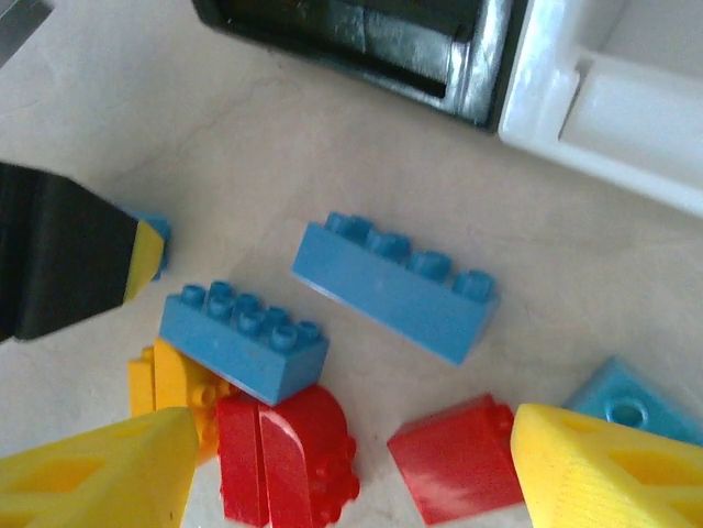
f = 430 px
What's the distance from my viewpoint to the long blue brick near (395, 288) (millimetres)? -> Approximately 131 mm
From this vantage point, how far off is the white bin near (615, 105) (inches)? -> Approximately 3.8 in
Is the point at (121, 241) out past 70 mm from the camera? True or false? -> True
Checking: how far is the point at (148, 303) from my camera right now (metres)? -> Approximately 0.229 m
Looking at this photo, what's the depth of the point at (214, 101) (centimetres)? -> Approximately 20.1 cm
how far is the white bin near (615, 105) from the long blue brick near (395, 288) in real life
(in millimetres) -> Approximately 72 mm
